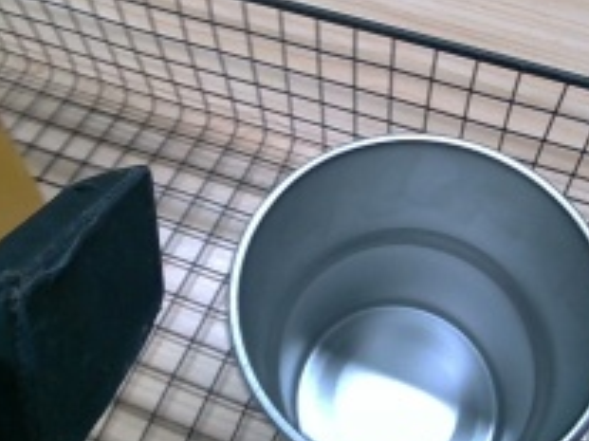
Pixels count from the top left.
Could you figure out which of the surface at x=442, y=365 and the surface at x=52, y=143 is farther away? The surface at x=52, y=143
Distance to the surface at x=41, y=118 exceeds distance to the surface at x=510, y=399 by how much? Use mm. 96 mm
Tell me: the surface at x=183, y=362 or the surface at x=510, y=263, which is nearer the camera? The surface at x=510, y=263
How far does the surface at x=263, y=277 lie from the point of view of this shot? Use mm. 146 mm
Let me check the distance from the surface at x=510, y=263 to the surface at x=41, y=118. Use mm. 208 mm
